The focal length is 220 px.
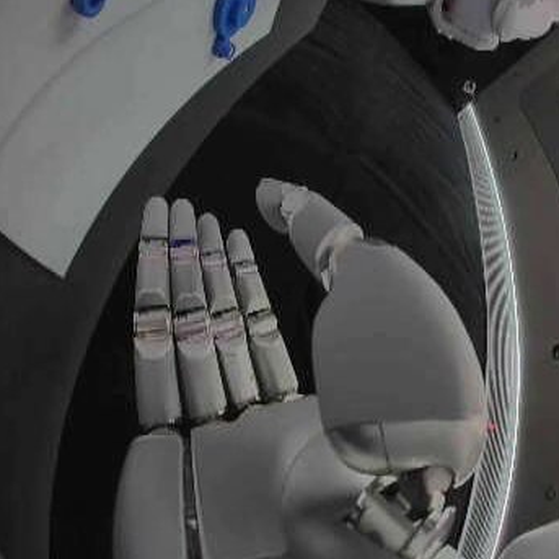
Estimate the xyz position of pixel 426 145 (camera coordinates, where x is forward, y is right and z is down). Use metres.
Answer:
(1.364, 1.142, -0.848)

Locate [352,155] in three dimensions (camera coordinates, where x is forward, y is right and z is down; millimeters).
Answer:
(967, 350, -484)

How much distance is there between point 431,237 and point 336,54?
112.6cm

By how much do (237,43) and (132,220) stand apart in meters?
0.23

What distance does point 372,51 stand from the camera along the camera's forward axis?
1.35 meters

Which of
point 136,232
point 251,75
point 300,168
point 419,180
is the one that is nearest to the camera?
point 136,232

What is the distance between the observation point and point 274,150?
0.80 metres

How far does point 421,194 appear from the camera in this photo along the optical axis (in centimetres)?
117.4

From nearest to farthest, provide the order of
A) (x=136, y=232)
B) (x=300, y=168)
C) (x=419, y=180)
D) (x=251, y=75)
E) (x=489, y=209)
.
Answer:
(x=136, y=232) < (x=251, y=75) < (x=300, y=168) < (x=419, y=180) < (x=489, y=209)

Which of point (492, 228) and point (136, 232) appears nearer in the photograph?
point (136, 232)

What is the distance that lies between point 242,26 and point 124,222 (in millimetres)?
223

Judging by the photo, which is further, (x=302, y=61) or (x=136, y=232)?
(x=302, y=61)

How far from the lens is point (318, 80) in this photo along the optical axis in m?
0.97

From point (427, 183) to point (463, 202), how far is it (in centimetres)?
67.9

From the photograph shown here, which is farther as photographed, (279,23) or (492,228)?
(492,228)

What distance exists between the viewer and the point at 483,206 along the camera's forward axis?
5.294 feet

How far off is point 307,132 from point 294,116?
8.3cm

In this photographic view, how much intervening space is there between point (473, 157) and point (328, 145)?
2420 millimetres

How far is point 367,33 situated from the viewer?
4.644 feet

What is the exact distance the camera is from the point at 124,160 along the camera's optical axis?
0.16 metres

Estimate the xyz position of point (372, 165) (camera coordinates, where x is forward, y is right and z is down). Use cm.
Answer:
(101.5, 47.5, -47.5)

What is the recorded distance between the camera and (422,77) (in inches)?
70.89

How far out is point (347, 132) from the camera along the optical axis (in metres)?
0.99
